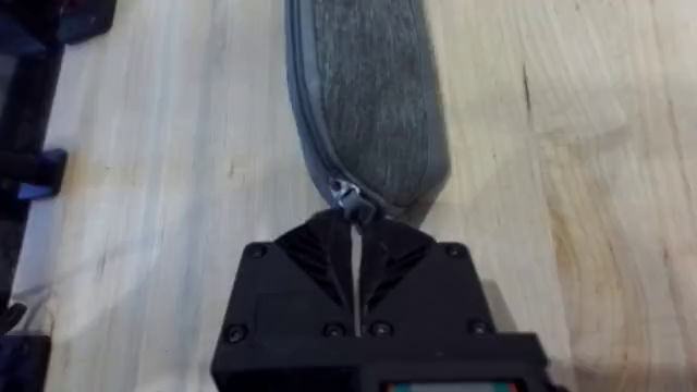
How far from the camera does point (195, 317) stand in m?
0.28

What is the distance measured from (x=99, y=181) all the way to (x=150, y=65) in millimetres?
116

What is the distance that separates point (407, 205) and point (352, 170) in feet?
0.13

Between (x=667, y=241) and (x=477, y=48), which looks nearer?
(x=667, y=241)

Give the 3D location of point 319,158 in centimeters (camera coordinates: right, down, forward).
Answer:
(-1.7, -1.6, 19.8)

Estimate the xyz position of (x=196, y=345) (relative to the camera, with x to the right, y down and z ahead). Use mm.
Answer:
(-108, 107, 274)

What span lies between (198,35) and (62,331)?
0.905 ft

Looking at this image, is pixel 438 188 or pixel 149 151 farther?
pixel 149 151

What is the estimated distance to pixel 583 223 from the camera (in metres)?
0.20

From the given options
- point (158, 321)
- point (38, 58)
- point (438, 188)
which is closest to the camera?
point (438, 188)

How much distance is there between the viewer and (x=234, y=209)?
0.957ft

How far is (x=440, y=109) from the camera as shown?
0.24 meters

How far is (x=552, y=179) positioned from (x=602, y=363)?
9.3 cm

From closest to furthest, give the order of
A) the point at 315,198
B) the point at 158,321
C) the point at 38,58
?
1. the point at 315,198
2. the point at 158,321
3. the point at 38,58

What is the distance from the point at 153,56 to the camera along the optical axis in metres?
0.37

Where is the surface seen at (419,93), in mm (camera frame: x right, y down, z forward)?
(36, -53, 218)

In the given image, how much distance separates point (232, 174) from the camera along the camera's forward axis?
301 mm

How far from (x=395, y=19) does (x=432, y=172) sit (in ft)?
0.29

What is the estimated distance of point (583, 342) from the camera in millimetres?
192

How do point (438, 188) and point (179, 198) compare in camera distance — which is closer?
point (438, 188)

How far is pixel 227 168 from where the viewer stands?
0.30 metres

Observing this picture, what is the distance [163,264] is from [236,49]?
183 millimetres

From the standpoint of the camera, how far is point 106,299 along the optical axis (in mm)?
317
